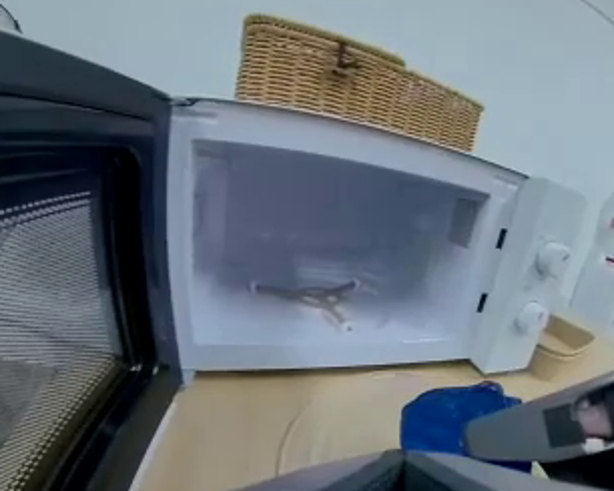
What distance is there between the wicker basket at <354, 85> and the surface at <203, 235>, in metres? about 0.287 metres
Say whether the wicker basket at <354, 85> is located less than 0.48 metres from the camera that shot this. yes
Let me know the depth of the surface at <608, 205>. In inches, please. about 43.7 inches
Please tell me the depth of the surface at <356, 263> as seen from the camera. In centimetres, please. about 57.0 centimetres
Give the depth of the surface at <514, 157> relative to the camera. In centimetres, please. about 109.7 centimetres
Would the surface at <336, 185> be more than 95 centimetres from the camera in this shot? no
